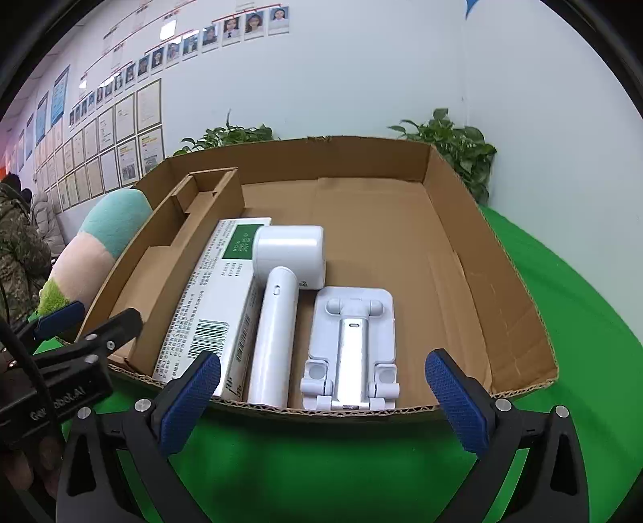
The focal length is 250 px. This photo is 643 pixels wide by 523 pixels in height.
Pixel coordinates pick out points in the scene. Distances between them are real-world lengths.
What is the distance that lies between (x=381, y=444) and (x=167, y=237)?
0.314 metres

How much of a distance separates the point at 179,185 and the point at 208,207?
93 mm

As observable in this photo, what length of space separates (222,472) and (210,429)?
0.037m

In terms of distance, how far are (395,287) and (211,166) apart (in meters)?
0.347

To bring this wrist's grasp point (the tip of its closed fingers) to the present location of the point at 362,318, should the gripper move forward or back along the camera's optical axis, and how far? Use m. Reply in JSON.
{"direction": "forward", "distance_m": 0.052}

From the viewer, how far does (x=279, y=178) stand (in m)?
0.371

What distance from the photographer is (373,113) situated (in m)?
0.947

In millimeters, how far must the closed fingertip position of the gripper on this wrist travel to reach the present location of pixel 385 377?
59

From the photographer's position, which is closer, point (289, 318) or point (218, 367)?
point (218, 367)

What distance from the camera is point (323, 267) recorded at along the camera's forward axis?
197mm

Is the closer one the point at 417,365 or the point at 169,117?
the point at 417,365

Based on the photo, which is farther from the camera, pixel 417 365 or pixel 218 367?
pixel 417 365

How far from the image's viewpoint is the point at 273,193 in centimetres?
34.9

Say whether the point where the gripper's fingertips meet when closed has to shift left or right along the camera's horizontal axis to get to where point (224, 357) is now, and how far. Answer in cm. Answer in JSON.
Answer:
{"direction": "left", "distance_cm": 6.5}

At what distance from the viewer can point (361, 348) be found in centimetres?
16.4

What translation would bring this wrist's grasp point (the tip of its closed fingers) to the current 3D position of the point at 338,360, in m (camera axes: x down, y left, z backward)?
(0.019, -0.012, -0.032)

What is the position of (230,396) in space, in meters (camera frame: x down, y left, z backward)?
(0.080, 0.061, -0.146)

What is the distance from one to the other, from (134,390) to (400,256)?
0.294 metres

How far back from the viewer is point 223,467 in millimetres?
124

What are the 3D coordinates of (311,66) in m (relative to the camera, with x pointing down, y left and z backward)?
(-1.008, 0.037, -0.852)

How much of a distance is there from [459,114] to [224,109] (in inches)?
47.19

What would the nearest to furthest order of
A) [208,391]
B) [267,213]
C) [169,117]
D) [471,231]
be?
[208,391]
[471,231]
[267,213]
[169,117]

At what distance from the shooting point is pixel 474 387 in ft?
0.236

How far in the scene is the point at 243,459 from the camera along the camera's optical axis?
132mm

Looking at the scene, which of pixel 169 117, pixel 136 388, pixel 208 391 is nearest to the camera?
pixel 208 391

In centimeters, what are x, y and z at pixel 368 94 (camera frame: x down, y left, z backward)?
(-85.3, -22.9, -89.8)

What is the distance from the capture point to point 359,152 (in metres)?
0.330
